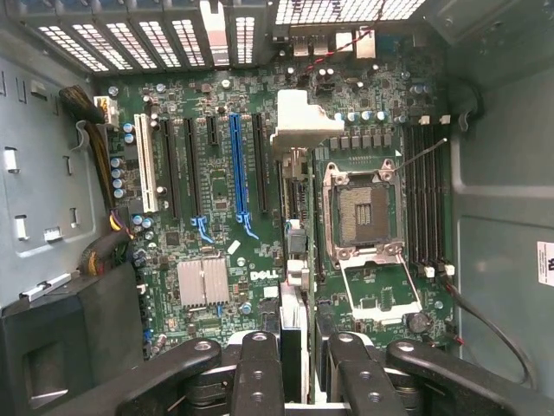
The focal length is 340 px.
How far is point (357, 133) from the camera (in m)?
0.32
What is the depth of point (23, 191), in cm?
19.7
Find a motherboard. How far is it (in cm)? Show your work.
Location: (216, 201)
Edges: (119, 207), (449, 188)
Size in the image = √((449 - 119)² + (207 - 188)²) = 331 px
Physical size ≈ 31.4 cm
Distance = focal length · physical size / size in the image = 340 · 31.4 / 331 = 32.3 cm
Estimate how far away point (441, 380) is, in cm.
8.8
